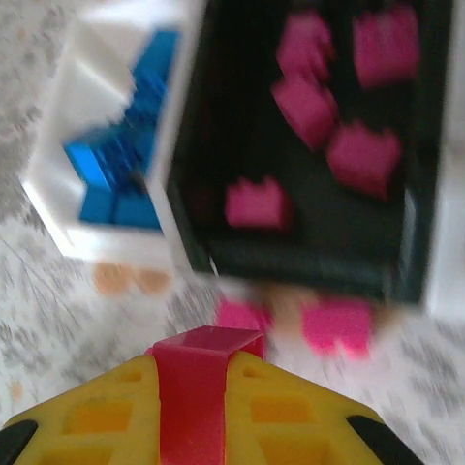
(1) How wide is the pink lego near (362, 155), so I know how far to open the claw?
(A) 3.5 centimetres (B) 5.2 centimetres
Solution: A
(2) I'd like the distance from the camera to the black container near (356, 244).
(A) 14.7 centimetres (B) 21.3 centimetres (C) 10.1 centimetres (D) 30.9 centimetres
Solution: B
(3) Estimate the camera's range to the pink lego near (362, 155).
(A) 32.2 centimetres (B) 19.3 centimetres
Solution: B
